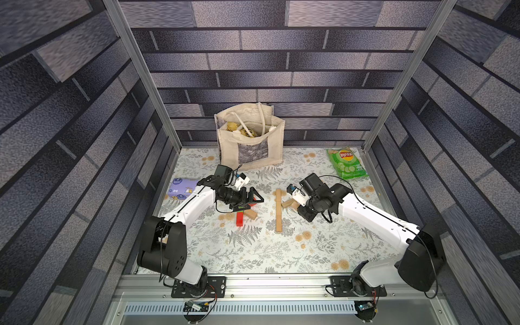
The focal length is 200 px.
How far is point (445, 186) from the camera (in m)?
0.724
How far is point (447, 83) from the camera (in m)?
0.716
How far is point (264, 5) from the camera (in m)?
0.731
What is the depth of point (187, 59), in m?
0.867
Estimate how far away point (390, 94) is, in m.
0.989
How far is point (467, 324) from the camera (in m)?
0.658
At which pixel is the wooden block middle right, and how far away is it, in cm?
(279, 218), 93.2 cm
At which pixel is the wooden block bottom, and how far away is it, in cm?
(278, 208), 96.9 cm
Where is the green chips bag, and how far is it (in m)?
(344, 161), 1.078 m
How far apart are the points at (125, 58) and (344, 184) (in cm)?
116.5
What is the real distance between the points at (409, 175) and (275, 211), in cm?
64.2
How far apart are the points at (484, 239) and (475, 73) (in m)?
0.517
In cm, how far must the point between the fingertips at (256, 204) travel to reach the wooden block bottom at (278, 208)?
18.1
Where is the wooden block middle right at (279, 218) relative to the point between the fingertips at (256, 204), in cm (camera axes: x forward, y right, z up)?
10.2, 10.6, -8.9
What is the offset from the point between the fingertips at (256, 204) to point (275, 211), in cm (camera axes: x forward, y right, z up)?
13.0, 8.7, -5.9
